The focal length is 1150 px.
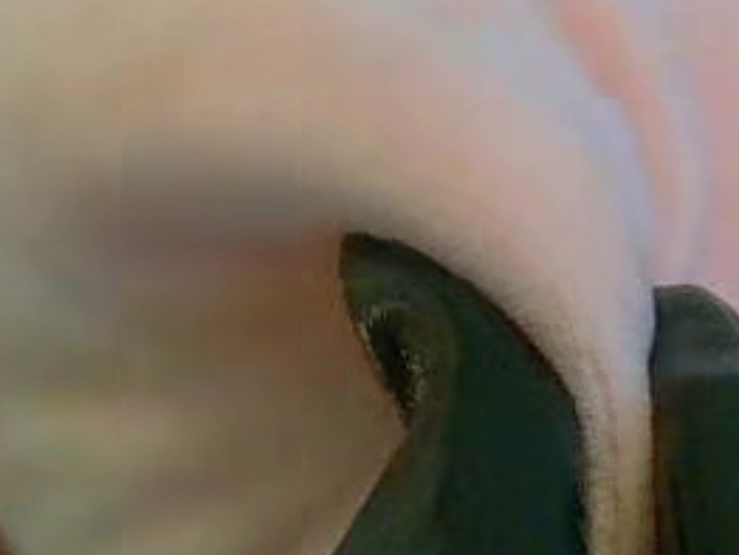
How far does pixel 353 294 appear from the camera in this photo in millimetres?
89

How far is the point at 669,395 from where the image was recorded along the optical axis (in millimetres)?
75

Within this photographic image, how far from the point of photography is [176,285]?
120mm

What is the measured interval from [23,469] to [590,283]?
86 mm

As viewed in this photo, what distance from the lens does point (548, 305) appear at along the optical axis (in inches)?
3.07

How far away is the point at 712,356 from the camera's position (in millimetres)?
78

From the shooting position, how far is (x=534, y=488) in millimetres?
66

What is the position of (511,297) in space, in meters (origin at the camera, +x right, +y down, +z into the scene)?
(0.010, 0.001, 0.079)

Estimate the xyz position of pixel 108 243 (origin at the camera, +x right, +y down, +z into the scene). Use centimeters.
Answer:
(-2.7, -0.4, 12.7)

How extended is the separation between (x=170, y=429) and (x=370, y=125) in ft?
0.143

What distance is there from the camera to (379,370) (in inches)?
3.55

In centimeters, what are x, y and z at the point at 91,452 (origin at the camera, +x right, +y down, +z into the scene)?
(-3.0, 1.9, 13.2)

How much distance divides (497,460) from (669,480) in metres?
0.011

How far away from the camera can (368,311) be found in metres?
0.086

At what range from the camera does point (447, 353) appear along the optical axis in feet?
0.248

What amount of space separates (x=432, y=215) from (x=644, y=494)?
27 millimetres
